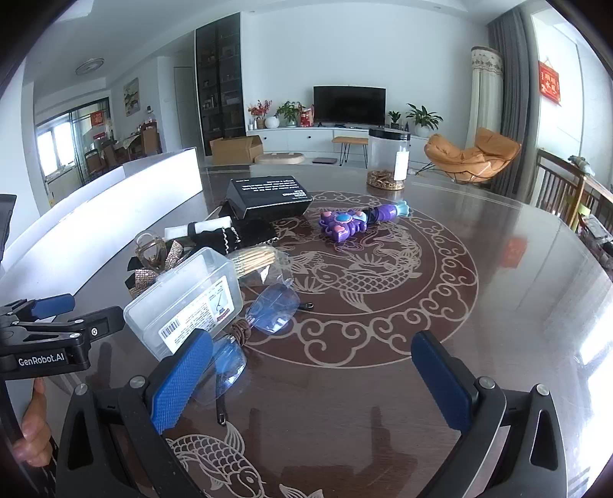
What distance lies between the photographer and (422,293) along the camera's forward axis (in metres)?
0.20

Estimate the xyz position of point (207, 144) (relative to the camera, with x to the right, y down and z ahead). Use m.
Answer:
(-1.624, -1.886, 3.140)

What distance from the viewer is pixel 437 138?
166.2 centimetres

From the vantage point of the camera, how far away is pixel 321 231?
0.30m

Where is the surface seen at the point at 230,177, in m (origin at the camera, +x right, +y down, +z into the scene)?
(-0.196, -0.215, 0.535)

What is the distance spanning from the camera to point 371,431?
113mm

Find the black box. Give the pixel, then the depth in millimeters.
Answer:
(268,195), 283 millimeters

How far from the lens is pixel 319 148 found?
265.4 cm

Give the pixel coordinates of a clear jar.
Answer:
(387,159)

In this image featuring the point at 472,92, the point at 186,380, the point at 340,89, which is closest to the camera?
the point at 186,380

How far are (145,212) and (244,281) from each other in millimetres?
270

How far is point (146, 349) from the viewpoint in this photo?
6.27 inches

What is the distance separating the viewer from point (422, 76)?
1.90 metres

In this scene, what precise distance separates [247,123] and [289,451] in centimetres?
348.1

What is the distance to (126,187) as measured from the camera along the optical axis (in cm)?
27.9

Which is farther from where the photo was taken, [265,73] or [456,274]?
[265,73]

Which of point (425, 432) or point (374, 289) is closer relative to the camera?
point (425, 432)

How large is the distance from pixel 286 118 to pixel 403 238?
3.06 m

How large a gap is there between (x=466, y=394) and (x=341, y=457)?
0.296ft

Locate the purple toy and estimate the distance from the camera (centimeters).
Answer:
(356, 222), 27.9 centimeters

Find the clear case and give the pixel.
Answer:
(187, 298)
